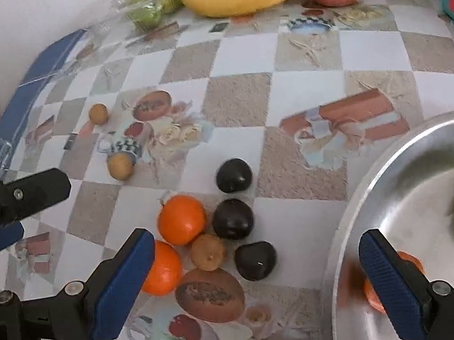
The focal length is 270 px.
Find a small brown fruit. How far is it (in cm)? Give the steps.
Pixel: (208, 252)
Edges: (187, 249), (226, 255)
Size in pixels = sqrt((226 - 187)**2 + (255 - 249)**2) = 39 px
Physical size ~ 2.6 cm
Depth = focal length * physical size / size in pixels = 270 * 2.6 / 39 = 18.0 cm
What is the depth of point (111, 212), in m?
0.224
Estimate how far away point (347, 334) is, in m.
0.119
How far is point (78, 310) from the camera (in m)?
0.057
